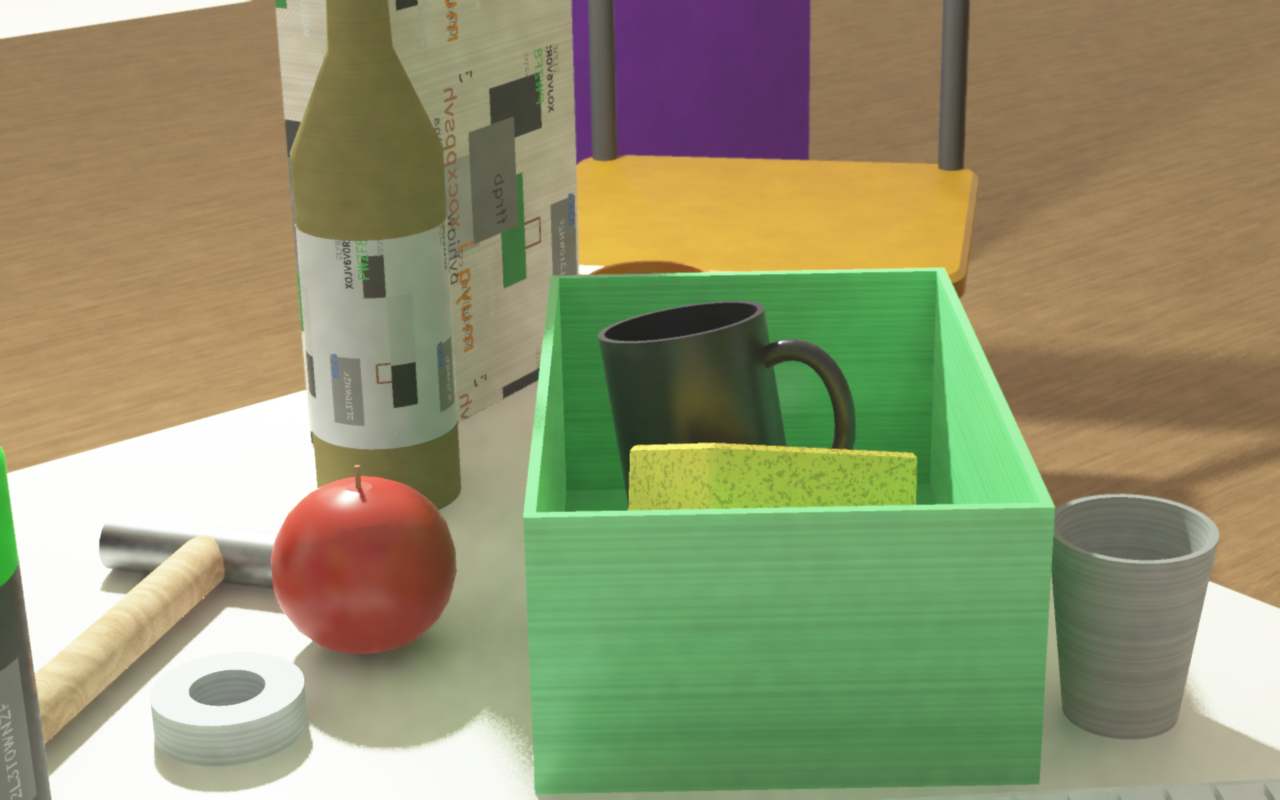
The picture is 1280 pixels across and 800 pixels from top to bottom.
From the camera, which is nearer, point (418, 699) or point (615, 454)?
point (418, 699)

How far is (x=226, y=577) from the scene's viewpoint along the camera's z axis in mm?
1018

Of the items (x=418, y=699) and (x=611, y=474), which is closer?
(x=418, y=699)

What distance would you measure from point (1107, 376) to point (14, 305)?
1703mm

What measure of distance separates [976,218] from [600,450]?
2.73m

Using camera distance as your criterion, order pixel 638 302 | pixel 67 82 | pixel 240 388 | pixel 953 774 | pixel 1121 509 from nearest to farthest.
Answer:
pixel 953 774, pixel 1121 509, pixel 638 302, pixel 240 388, pixel 67 82

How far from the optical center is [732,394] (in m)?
0.94

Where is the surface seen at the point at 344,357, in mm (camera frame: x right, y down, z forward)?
(-148, -21, 1065)

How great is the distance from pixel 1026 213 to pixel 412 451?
9.265 ft

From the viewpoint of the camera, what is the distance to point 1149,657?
0.86 metres

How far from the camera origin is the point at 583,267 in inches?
78.35

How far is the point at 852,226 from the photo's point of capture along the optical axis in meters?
2.10

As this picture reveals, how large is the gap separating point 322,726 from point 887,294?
1.217 ft

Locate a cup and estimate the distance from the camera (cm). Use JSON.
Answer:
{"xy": [1128, 609], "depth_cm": 84.7}

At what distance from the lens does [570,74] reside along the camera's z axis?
125.3 centimetres

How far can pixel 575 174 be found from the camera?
127.6 cm

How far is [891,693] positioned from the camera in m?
0.83

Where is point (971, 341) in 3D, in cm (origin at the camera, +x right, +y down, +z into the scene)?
(15.2, -2.7, 97.7)
